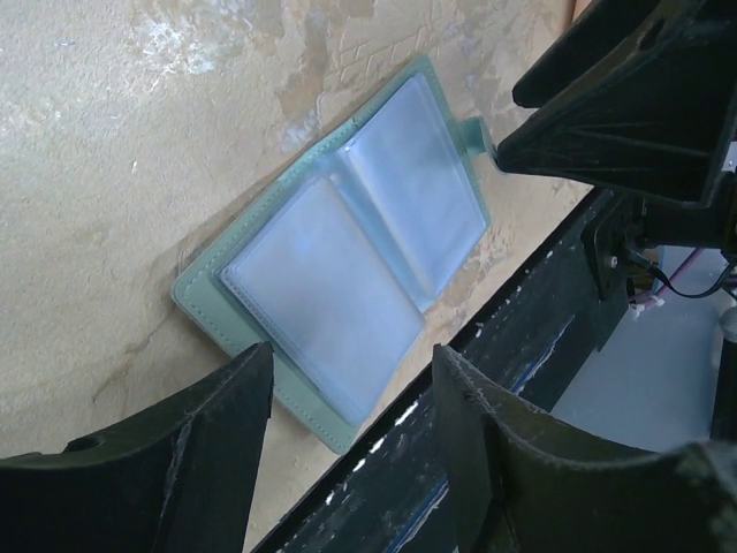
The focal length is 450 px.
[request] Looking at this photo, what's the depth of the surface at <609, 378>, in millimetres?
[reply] Roughly 409 mm from the viewpoint.
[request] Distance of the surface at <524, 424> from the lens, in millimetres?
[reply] Depth: 83 mm.
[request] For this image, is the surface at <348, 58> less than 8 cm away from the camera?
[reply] no
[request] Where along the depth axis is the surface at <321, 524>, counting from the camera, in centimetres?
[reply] Looks like 21.1 cm.
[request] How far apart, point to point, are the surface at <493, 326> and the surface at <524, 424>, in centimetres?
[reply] Straight line: 20.4 cm.
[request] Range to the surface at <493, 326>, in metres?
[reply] Roughly 0.282 m from the viewpoint.
